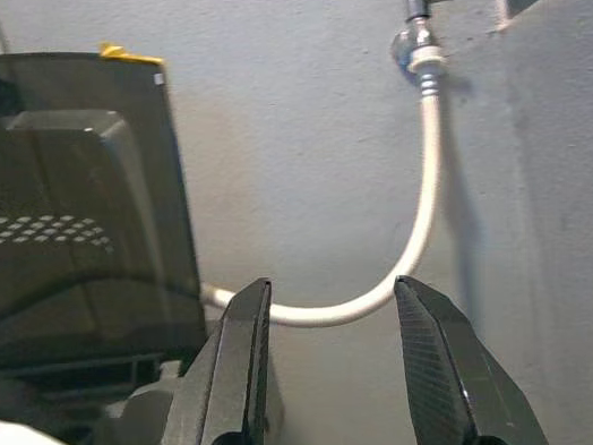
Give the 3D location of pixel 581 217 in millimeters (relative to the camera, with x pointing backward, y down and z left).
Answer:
(-475, -5, -292)

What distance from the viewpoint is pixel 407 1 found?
0.530m

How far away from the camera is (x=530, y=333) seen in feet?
1.908

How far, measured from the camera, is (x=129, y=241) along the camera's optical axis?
432mm

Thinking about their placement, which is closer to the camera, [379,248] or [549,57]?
[549,57]

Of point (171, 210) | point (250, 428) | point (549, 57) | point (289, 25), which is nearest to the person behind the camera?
point (250, 428)

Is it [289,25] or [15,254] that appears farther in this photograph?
[289,25]

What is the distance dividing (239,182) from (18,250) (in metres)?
0.251

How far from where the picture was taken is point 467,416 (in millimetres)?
71

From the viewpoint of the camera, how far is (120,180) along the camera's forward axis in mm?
421

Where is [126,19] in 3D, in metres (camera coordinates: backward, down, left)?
(-0.549, -0.243, 0.205)

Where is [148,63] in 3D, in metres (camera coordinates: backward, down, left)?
(-0.408, -0.141, 0.132)

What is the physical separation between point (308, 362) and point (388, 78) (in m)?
0.361

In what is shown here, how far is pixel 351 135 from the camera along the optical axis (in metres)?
0.559

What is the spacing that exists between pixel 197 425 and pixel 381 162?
51.6cm

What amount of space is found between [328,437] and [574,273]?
35.7 cm

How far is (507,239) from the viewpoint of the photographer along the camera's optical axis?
562 mm

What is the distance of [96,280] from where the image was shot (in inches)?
17.45

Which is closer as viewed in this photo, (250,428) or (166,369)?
(250,428)

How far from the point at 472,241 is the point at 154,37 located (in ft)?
1.502

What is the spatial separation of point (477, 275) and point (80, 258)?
455mm

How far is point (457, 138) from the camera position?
1.788 ft

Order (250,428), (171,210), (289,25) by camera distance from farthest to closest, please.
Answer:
(289,25) > (171,210) > (250,428)
